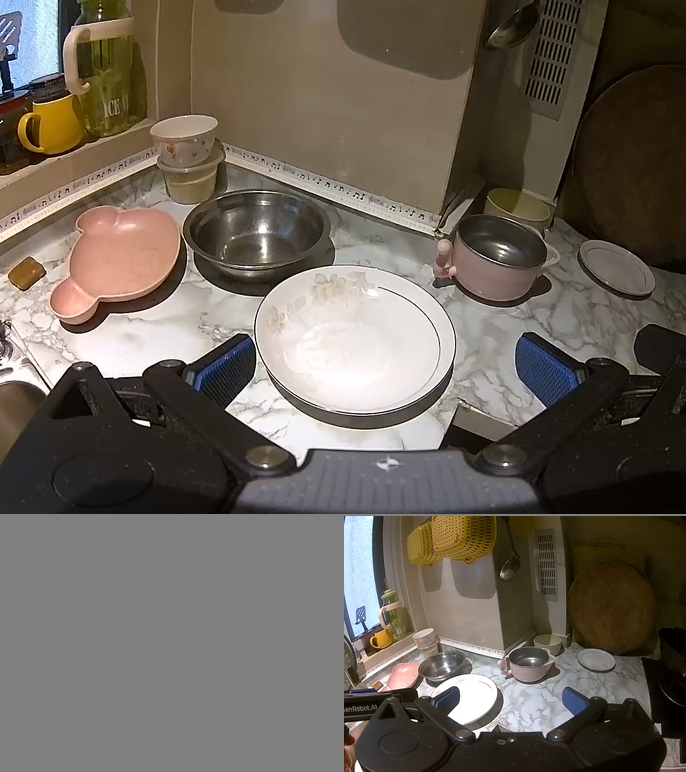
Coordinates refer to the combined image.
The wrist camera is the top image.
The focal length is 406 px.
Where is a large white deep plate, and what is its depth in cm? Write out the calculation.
Position in the image: (355, 340)
Edge pixels: (255, 327), (455, 353)
Size in pixels = √((455 - 255)² + (353 - 327)²) = 202 px
Actual size ≈ 20.2 cm
Depth = focal length · actual size / size in pixels = 406 · 20.2 / 202 = 40.6 cm
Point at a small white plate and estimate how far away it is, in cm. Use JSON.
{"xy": [614, 267], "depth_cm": 63.8}
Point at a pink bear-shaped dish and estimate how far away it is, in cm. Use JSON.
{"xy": [118, 252], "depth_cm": 48.2}
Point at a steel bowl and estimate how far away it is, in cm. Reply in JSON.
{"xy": [257, 232], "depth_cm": 57.1}
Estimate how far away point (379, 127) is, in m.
0.522
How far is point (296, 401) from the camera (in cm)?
35.5
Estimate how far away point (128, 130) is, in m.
0.557
